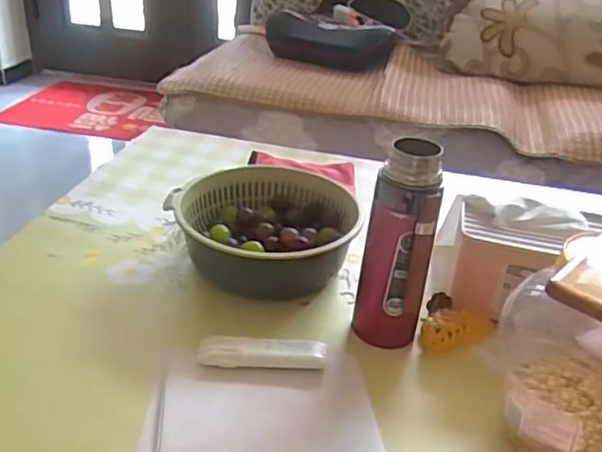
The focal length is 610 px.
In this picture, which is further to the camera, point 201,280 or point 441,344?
point 201,280

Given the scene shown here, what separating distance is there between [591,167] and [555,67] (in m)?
0.445

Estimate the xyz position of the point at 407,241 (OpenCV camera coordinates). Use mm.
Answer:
(101, 15, 587)

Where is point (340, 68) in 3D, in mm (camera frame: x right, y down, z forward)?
(117, -468, 1812)

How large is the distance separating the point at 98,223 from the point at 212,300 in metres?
0.236

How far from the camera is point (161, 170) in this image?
3.278 feet

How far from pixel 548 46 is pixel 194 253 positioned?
4.599 feet

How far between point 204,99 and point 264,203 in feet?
2.641

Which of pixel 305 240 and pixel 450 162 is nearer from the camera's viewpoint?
pixel 305 240

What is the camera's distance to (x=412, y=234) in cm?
58.5

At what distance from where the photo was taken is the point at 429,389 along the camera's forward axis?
0.613m

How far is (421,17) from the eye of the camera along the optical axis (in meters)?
2.010

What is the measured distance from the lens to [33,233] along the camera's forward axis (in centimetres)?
80.3

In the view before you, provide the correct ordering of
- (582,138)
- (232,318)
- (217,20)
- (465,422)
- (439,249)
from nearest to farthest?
(465,422)
(232,318)
(439,249)
(582,138)
(217,20)

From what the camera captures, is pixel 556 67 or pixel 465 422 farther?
pixel 556 67

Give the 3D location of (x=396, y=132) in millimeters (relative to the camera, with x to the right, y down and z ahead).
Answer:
(227, -224, 1467)

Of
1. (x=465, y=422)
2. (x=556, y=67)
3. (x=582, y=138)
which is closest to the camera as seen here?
(x=465, y=422)

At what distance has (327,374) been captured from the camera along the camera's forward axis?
1.961ft

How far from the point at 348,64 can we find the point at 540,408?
144.9 cm

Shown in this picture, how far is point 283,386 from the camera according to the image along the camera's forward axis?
1.899 ft

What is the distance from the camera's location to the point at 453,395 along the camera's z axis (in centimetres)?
60.6

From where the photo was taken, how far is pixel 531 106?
63.55 inches

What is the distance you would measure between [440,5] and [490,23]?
0.253 meters
